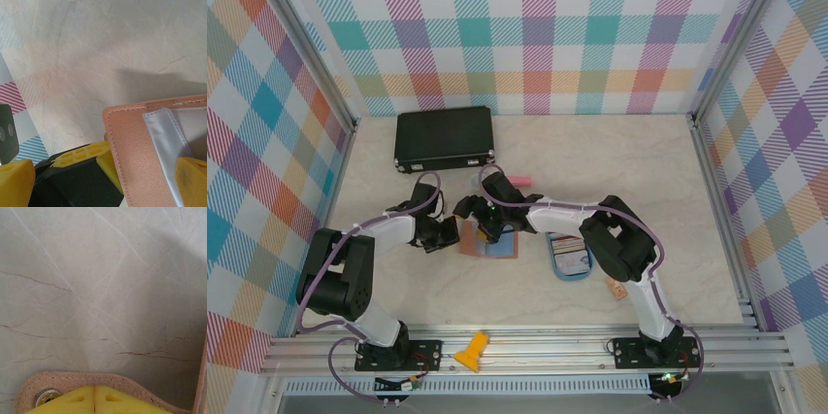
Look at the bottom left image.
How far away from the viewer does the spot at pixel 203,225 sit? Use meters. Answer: 0.097 meters
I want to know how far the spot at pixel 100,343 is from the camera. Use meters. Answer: 0.091 meters
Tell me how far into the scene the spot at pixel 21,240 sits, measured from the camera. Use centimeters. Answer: 7.1 centimeters
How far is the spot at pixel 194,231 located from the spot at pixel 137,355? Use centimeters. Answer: 5.5 centimeters
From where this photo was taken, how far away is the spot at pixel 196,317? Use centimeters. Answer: 10.8 centimeters
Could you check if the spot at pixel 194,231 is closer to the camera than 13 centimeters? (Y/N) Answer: Y
